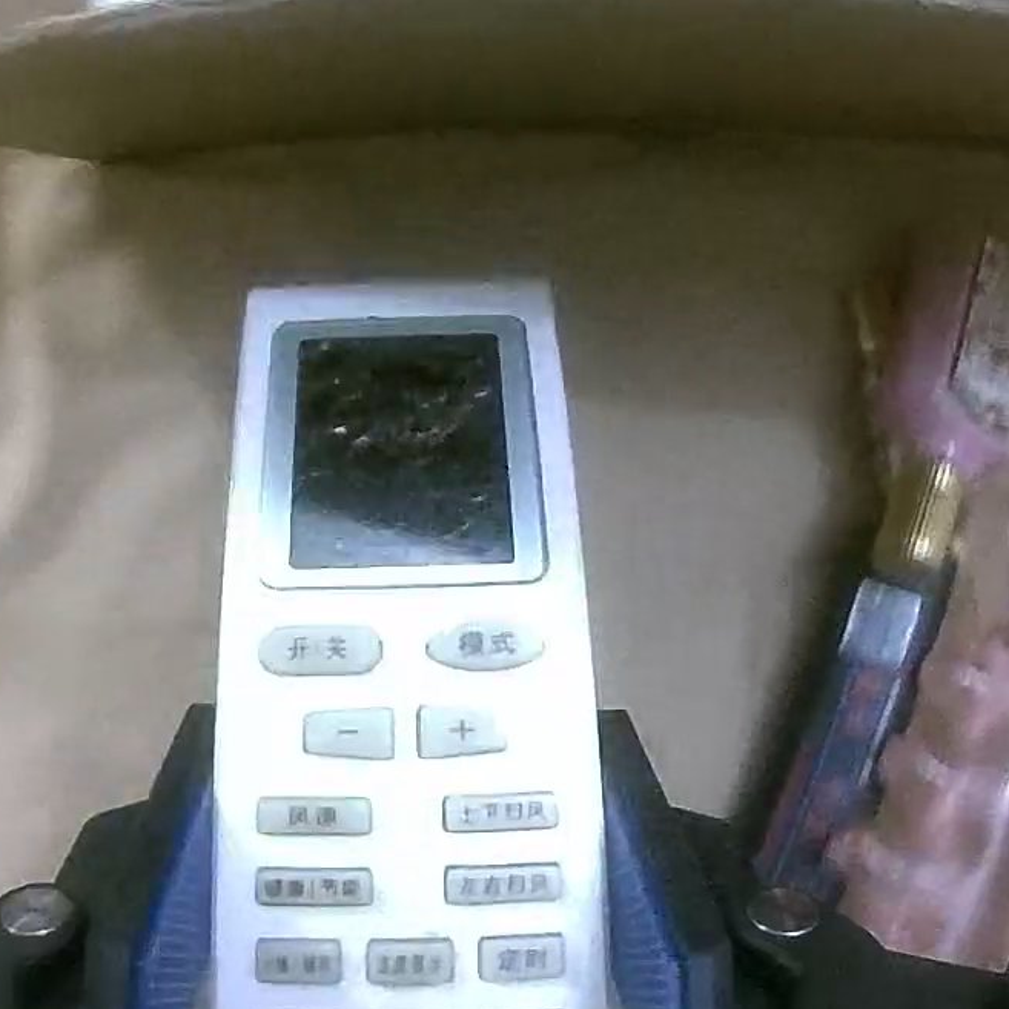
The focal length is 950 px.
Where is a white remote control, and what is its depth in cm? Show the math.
Location: (406, 704)
Opposite edges: (215, 750), (596, 742)
Size in pixels = sqrt((596 - 215)^2 + (750 - 742)^2) = 381 px
True size: about 4.2 cm
Depth = focal length * true size / size in pixels = 950 * 4.2 / 381 = 10.5 cm
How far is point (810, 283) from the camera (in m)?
0.147
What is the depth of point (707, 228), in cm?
15.4
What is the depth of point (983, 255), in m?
0.119
